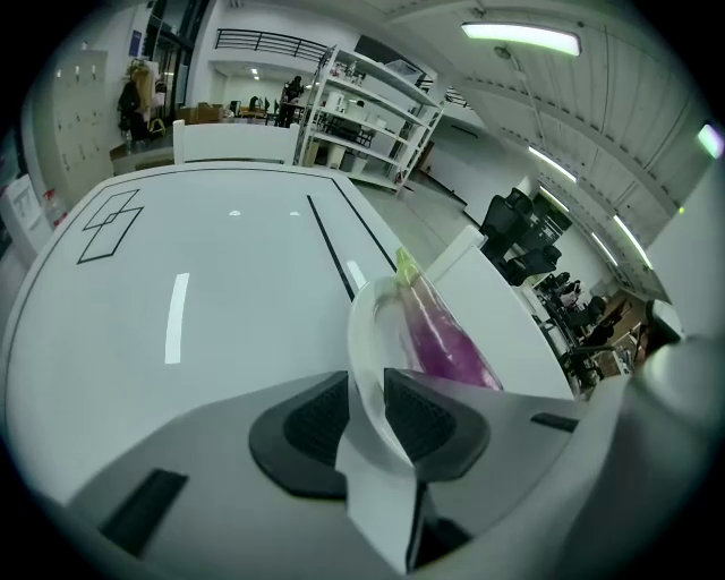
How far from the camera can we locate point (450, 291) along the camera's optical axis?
0.757 feet

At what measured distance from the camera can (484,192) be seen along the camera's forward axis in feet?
12.37

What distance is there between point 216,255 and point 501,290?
313 mm

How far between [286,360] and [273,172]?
1.062 ft

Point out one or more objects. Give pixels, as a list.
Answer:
- table (170,293)
- white plate (368,340)
- purple eggplant (443,340)

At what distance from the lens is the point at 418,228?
2324mm

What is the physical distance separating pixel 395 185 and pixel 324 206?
329.0 cm

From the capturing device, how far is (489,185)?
140.38 inches

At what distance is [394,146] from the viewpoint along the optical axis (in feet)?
11.75

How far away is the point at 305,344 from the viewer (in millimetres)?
115

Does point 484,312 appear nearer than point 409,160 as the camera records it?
Yes

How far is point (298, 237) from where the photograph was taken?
0.18m

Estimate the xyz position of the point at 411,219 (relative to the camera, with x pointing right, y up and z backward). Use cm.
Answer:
(73.7, 105.1, -245.8)

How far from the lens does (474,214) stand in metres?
4.32

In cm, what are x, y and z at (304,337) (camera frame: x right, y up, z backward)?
(-4.3, -3.6, -11.8)

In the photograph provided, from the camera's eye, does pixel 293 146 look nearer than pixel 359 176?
Yes

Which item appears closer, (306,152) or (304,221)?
(304,221)

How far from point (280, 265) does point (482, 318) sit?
0.24 m
